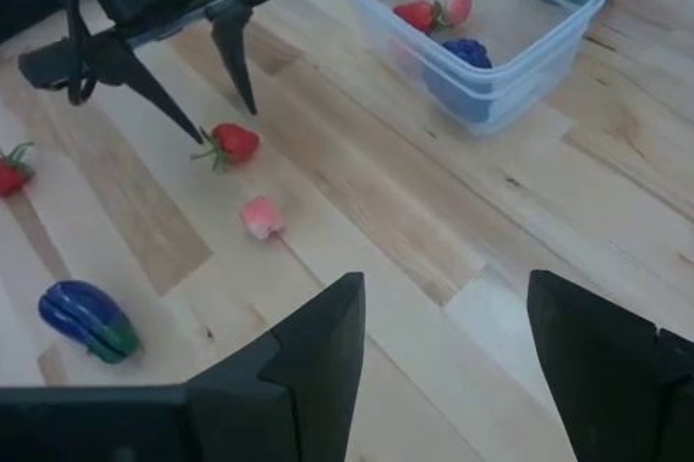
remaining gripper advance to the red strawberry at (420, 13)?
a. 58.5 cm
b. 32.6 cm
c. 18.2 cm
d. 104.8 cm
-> b
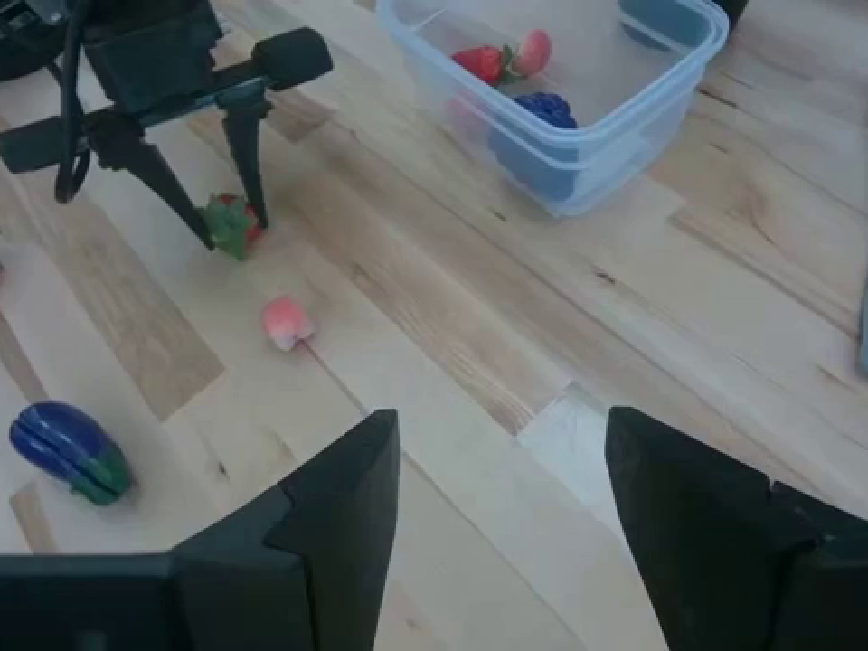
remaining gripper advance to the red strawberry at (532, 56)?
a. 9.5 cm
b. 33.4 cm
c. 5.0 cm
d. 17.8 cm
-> b
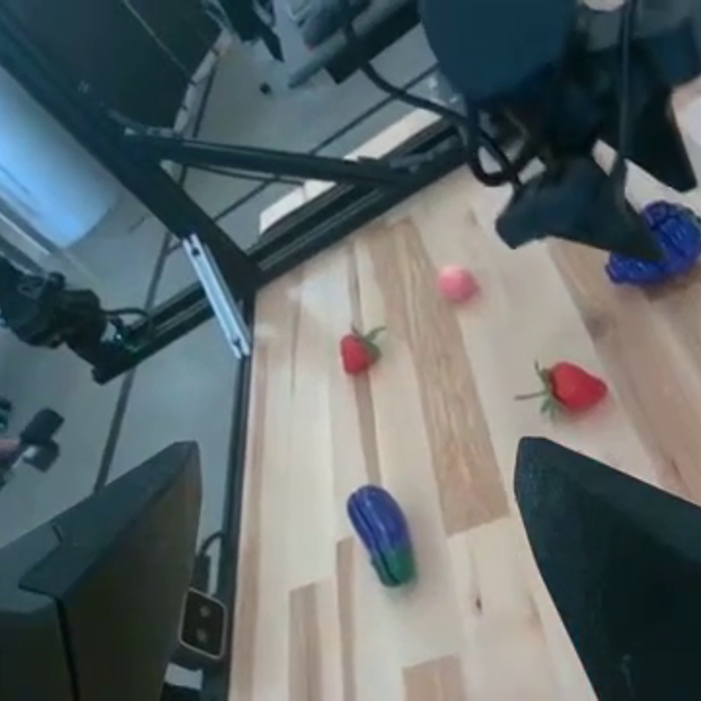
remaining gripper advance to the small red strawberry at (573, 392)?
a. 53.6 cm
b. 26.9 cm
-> b
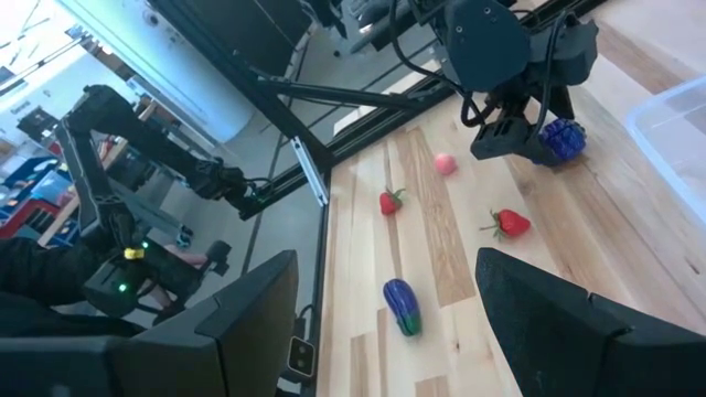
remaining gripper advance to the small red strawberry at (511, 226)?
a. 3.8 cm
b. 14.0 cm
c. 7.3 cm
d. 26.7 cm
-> d
